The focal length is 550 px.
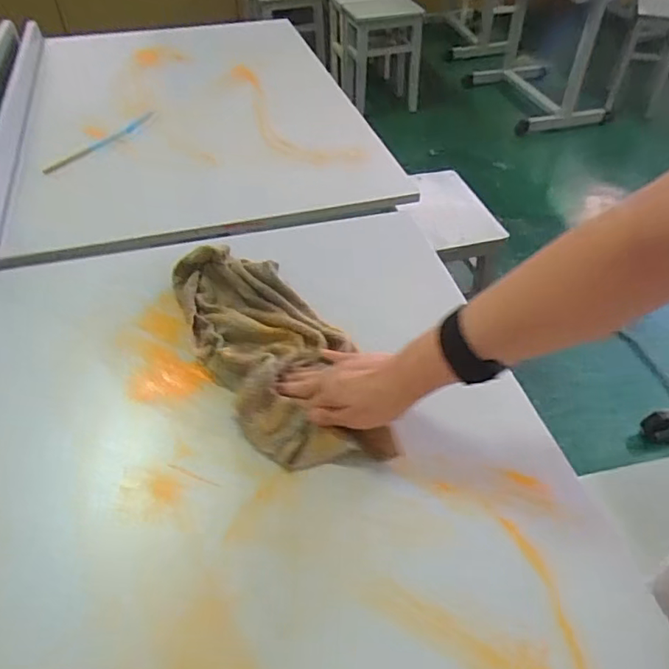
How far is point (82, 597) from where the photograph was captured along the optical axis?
1.436ft

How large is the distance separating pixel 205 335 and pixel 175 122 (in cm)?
57.5

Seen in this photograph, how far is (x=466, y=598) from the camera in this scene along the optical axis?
44.0 centimetres

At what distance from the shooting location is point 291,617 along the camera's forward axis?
1.420ft

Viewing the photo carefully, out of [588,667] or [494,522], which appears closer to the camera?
[588,667]

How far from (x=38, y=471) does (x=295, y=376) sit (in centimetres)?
25.2

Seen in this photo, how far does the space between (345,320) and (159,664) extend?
1.517 feet

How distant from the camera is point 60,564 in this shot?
44.9 cm

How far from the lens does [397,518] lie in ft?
1.593

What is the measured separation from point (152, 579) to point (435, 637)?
0.228m

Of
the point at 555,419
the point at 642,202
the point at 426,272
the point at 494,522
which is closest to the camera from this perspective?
the point at 642,202

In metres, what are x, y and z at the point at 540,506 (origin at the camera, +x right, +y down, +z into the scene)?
(0.182, 0.152, 0.487)

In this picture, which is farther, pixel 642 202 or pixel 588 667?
pixel 588 667

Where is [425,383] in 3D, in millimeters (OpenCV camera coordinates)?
(77, 41, 466)

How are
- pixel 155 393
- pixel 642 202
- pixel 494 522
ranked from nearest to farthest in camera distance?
pixel 642 202, pixel 494 522, pixel 155 393

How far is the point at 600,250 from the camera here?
1.185 ft

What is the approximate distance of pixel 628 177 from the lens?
2220mm

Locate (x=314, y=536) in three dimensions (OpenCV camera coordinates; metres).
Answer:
(-0.017, 0.173, 0.475)

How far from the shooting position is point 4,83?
141.9cm

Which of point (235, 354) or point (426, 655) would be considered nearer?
point (426, 655)

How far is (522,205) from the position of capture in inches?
83.39

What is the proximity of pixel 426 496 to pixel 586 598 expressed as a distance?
0.471ft

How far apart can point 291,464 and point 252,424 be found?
5.6 centimetres
